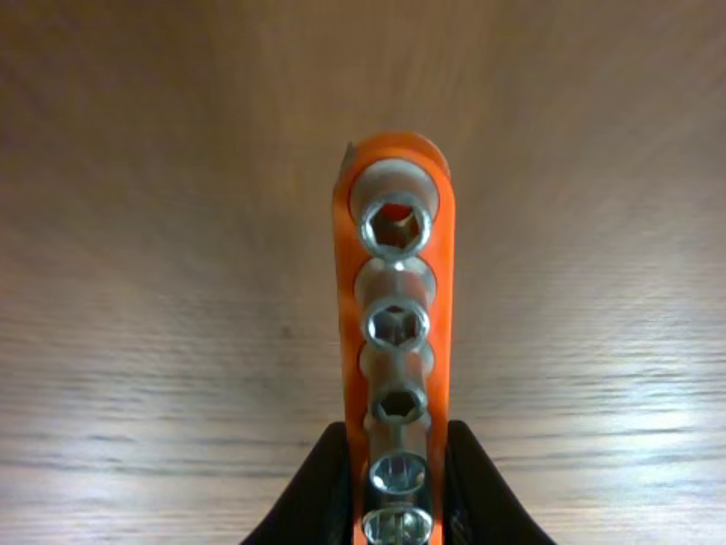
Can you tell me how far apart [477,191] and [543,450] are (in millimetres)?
80

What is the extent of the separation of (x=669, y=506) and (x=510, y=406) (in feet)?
0.222

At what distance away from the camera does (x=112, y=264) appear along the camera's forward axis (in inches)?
4.86

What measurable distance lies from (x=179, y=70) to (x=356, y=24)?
0.129ft

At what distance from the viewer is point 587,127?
0.111m

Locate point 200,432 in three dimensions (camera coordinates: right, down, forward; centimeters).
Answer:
(-4.5, 4.4, 13.9)

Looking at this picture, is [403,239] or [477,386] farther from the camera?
[477,386]

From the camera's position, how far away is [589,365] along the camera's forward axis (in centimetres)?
13.1

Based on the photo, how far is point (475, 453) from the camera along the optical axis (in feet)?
0.249

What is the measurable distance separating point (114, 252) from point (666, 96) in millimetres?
136

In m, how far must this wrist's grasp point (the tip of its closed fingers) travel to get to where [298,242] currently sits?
0.054

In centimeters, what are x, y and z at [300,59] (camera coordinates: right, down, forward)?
(-1.3, -4.6, 10.8)

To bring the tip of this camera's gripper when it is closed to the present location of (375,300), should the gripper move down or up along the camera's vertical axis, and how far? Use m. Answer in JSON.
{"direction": "up", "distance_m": 0.030}

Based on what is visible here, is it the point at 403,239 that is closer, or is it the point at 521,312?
the point at 403,239

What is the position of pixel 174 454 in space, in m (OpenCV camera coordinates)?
(-0.052, 0.051, 0.142)

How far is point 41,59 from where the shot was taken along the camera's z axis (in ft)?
0.357

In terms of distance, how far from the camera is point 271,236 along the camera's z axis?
12.1cm

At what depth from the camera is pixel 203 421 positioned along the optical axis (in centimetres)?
13.8

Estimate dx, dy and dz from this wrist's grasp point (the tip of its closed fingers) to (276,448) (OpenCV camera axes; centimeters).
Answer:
(-3.1, 1.6, 4.6)

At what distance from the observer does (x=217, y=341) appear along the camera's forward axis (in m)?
0.130

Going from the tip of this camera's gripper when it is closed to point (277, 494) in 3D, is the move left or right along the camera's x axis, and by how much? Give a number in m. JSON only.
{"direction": "left", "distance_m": 0.032}

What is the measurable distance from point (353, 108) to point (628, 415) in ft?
0.376

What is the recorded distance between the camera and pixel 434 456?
79mm

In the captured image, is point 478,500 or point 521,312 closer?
point 478,500

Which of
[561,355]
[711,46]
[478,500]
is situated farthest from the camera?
[561,355]

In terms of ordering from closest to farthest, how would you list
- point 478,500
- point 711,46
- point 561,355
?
point 478,500 → point 711,46 → point 561,355
